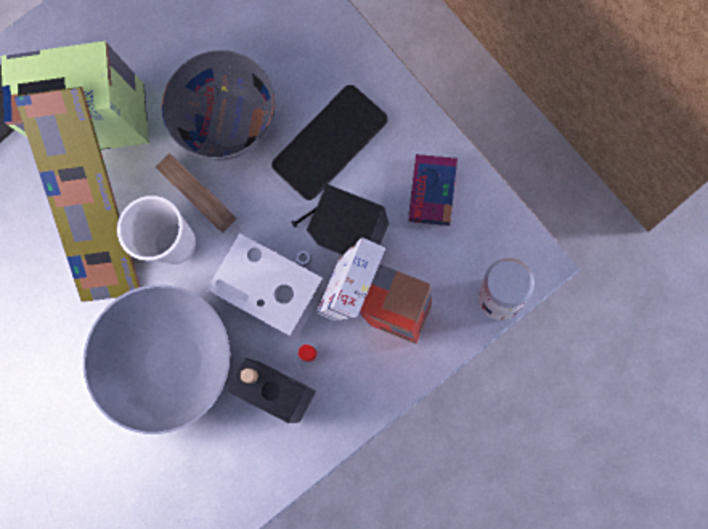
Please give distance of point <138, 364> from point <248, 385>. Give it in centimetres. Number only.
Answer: 16.8
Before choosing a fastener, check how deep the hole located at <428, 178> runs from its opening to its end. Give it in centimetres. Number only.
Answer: 0.4
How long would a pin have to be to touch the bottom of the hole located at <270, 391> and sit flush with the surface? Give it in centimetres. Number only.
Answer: 1.0
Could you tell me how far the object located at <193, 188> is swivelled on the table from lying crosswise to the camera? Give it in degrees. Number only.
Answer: 45
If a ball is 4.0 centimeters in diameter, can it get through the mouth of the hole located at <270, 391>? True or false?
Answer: false
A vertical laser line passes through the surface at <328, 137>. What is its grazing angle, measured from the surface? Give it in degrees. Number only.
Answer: 90
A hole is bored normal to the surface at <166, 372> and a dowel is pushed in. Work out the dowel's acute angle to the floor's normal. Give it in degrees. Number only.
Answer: 0
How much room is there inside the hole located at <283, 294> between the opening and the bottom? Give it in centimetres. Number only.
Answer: 1.8
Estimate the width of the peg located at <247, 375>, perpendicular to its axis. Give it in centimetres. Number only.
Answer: 1.5
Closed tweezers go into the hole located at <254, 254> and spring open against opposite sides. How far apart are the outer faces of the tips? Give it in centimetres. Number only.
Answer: 1.8
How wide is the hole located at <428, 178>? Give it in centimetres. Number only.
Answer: 2.5
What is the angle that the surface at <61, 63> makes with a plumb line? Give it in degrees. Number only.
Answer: 90
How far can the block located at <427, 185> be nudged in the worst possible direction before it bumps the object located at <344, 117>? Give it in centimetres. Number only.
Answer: 5.8
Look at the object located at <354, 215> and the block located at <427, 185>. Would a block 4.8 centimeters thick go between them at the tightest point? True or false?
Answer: false
